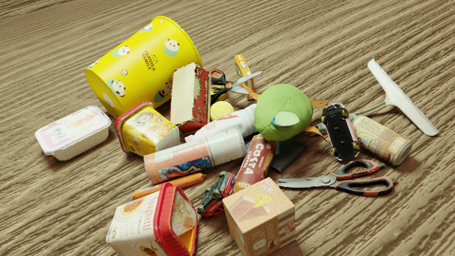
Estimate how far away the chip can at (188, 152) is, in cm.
71.3
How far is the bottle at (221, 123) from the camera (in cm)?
78.0
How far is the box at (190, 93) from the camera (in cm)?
82.6
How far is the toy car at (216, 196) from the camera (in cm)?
59.5
